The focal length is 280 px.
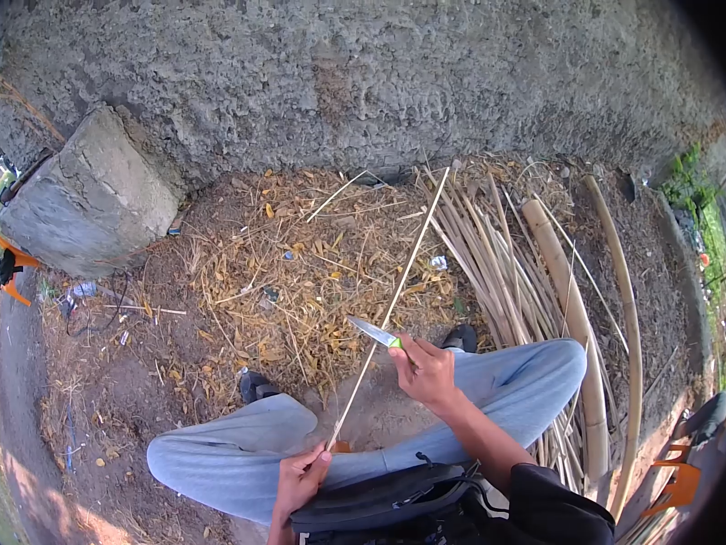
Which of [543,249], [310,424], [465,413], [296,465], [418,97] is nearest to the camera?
[296,465]

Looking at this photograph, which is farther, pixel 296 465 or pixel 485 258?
pixel 485 258

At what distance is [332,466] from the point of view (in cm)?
40.3

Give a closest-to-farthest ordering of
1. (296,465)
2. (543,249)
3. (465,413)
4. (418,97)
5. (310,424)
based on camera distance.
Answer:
(296,465), (465,413), (310,424), (418,97), (543,249)

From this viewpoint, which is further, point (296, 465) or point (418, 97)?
point (418, 97)

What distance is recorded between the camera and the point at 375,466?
0.40 m

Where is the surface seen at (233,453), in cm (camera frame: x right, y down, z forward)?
(-21.6, 31.6, 37.4)

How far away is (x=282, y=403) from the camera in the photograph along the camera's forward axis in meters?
0.66

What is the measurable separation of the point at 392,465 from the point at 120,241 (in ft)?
3.32

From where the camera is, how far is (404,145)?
3.092 ft

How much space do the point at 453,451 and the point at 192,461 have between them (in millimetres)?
451

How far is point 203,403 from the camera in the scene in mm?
734

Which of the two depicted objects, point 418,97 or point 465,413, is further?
point 418,97

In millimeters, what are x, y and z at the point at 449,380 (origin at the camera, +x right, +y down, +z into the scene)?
(136, 163, 394)

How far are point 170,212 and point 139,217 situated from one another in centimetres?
19.9

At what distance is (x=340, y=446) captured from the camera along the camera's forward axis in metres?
0.67

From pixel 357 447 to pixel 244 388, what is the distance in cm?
38.4

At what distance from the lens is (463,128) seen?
34.87 inches

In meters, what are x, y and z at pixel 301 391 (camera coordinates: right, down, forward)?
(-0.178, 0.356, 0.773)

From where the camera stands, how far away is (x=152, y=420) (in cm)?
68.3

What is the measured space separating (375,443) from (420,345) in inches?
19.32

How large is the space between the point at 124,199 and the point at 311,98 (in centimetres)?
65.2

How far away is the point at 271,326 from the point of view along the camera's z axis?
2.695 feet
